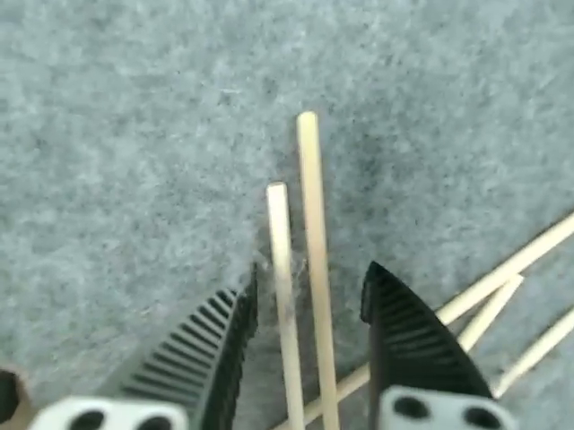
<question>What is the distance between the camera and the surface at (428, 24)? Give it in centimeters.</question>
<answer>Approximately 11.3 cm.</answer>
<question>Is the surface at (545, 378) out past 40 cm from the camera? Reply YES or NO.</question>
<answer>NO.</answer>
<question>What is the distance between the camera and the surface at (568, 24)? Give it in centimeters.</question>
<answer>Approximately 12.2 cm.</answer>
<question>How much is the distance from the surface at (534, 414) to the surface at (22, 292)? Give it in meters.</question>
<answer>Approximately 0.211 m.</answer>
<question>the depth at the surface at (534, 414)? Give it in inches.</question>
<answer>Approximately 7.2 in.</answer>
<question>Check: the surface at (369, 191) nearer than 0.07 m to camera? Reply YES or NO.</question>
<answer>NO.</answer>
